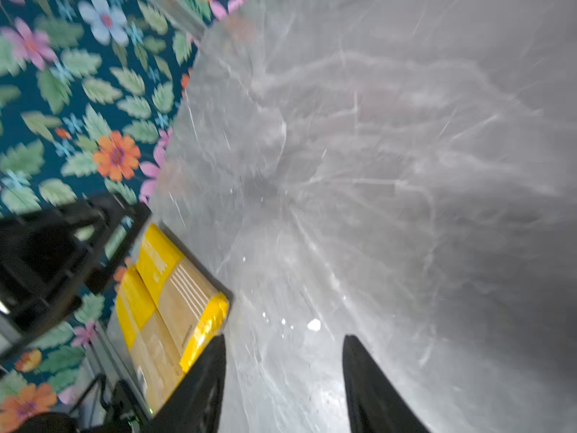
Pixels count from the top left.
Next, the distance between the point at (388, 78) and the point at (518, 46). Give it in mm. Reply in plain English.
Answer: I'd say 94 mm.
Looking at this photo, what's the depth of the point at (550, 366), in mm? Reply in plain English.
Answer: 136 mm, roughly.
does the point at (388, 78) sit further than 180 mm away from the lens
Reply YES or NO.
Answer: YES
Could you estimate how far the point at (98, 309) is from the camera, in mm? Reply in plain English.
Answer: It's roughly 559 mm from the lens.
